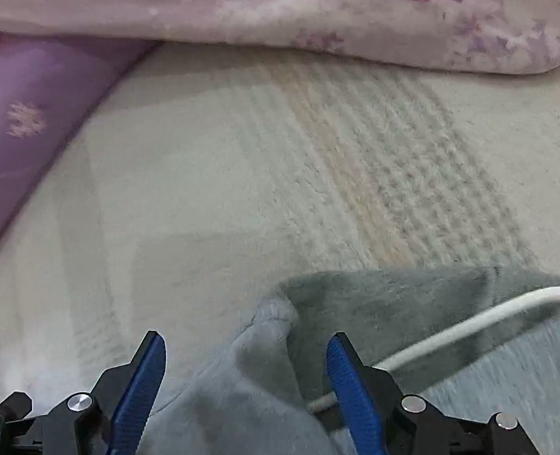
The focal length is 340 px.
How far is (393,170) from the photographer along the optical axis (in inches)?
5.95

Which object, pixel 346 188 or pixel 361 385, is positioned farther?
pixel 346 188

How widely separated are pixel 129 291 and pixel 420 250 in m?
0.167

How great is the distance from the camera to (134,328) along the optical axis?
18.4 centimetres

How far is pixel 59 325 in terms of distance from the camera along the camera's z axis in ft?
0.699

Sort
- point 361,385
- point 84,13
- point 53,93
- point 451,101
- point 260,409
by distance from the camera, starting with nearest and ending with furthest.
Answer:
point 361,385, point 260,409, point 451,101, point 84,13, point 53,93

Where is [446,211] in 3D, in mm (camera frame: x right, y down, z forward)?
(75, -8, 138)

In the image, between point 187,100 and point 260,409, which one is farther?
point 187,100

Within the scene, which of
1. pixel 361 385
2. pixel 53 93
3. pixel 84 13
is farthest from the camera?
pixel 53 93

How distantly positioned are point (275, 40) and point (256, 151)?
0.222 feet

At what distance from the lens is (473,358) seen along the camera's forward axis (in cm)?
11.3

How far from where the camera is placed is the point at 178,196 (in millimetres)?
193

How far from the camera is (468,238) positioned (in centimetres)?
13.2

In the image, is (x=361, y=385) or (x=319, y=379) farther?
(x=319, y=379)

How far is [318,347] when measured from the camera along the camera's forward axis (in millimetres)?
141

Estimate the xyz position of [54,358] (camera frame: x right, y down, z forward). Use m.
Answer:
(-0.180, 0.104, 0.209)

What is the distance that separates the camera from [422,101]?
153mm

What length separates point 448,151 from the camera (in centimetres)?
14.3

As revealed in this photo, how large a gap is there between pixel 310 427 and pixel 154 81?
0.248m

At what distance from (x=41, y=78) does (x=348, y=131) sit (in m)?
0.249

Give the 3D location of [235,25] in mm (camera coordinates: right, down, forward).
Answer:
(-22, -117, 167)

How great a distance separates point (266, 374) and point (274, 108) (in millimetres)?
139

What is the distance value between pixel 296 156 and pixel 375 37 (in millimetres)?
79
